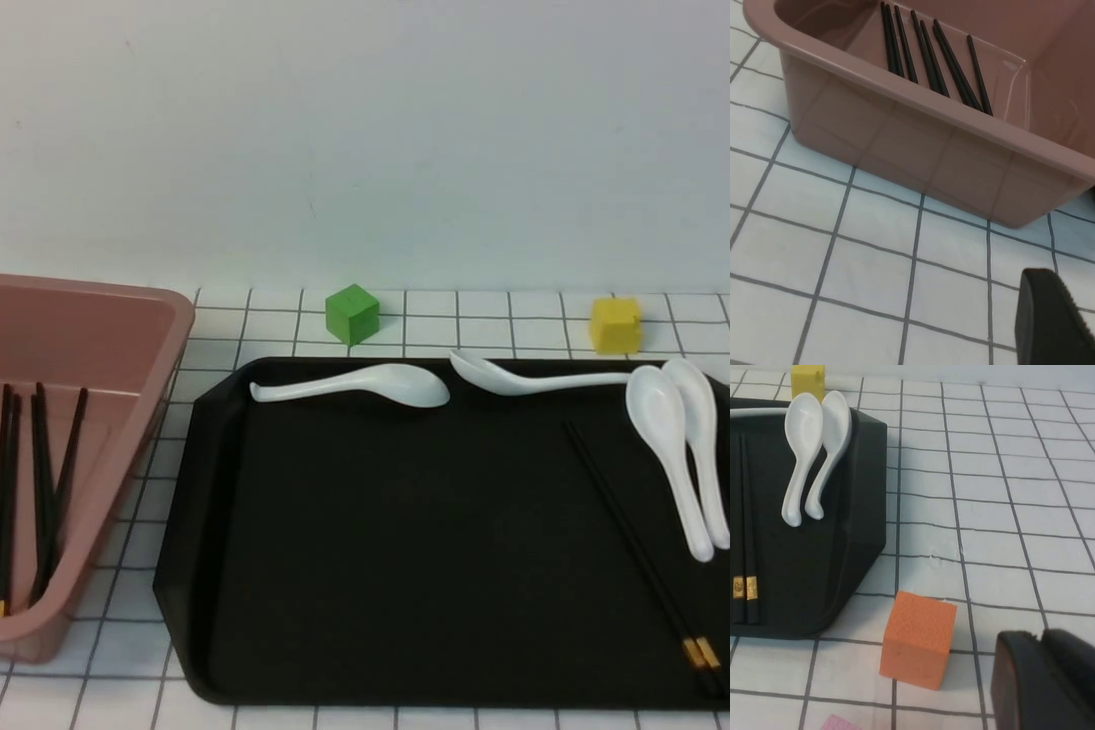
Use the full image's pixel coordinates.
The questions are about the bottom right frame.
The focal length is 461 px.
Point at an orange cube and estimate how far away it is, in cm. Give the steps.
Pixel: (919, 638)
Opposite edges: (907, 683), (927, 597)
Span in the image = √((927 - 907)² + (683 - 597)²) = 88 px
True span ≈ 4.8 cm
Distance = focal length × true span / span in the image = 461 × 4.8 / 88 = 25.1 cm
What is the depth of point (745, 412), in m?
0.47
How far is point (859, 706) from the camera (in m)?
0.25
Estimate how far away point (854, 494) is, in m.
0.33
